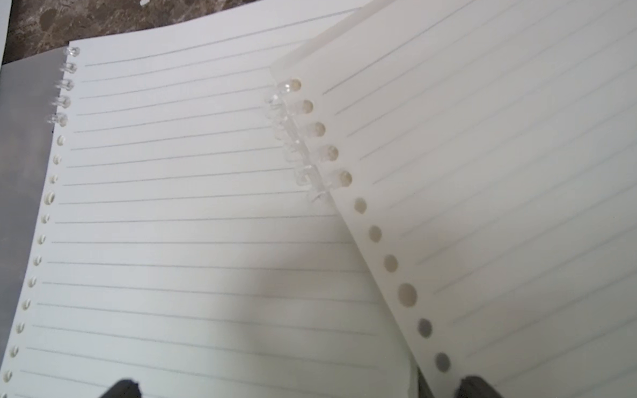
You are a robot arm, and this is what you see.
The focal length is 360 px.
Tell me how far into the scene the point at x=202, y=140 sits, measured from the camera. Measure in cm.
The depth of the point at x=202, y=140 is 15.6 cm.

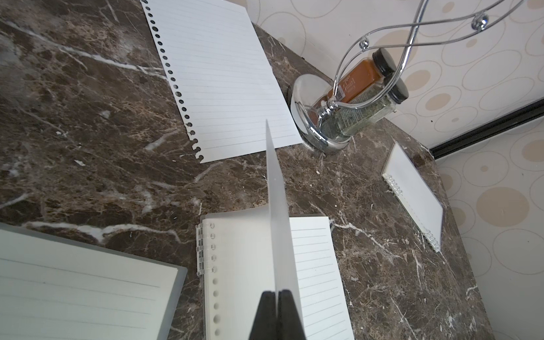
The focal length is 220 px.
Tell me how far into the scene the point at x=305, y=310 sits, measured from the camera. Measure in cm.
The depth of the point at x=305, y=310 is 24.4 cm.

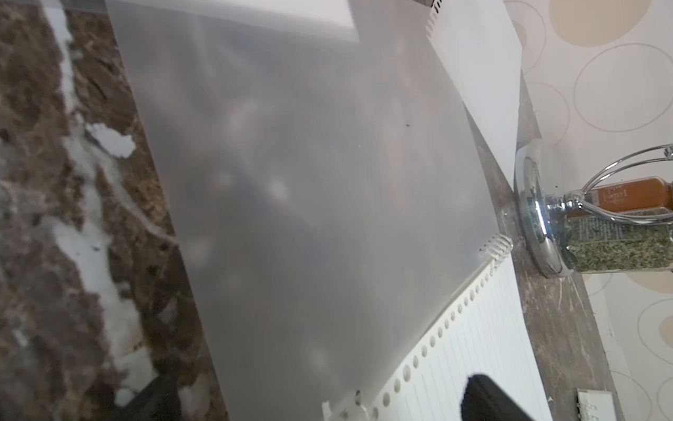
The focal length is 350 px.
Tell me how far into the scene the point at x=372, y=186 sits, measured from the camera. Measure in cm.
The depth of the point at x=372, y=186 is 18.5 cm.

